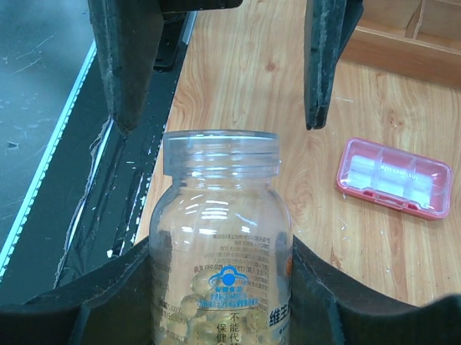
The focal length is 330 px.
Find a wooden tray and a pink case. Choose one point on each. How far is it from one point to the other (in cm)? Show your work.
Wooden tray: at (399, 43), depth ~ 38.5 cm
Pink case: at (406, 182), depth ~ 33.9 cm
Difference across the image ~ 17.0 cm
Depth difference = 38.5 - 33.9 = 4.6 cm
Total distance = sqrt(difference across the image**2 + depth difference**2) = sqrt(17.0**2 + 4.6**2) = 17.6 cm
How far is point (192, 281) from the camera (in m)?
0.094
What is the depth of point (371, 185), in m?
0.339
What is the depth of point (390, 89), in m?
0.412
